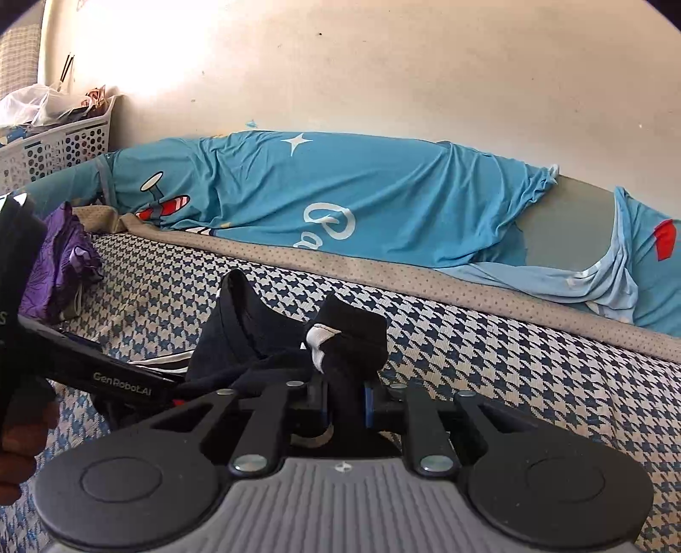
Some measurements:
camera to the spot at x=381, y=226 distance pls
roughly 39.4 centimeters

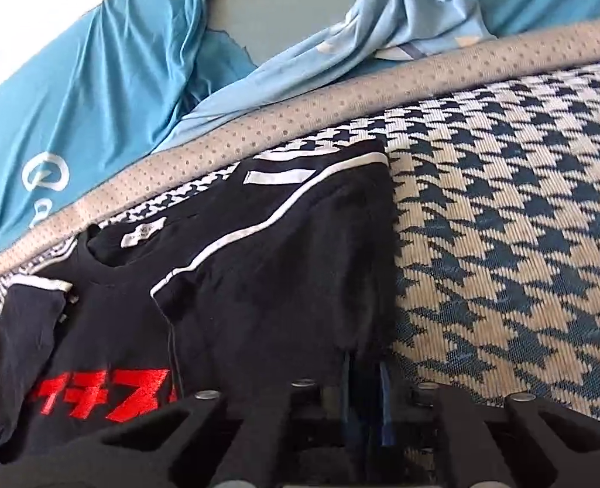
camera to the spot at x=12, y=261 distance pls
roughly 43.5 centimeters

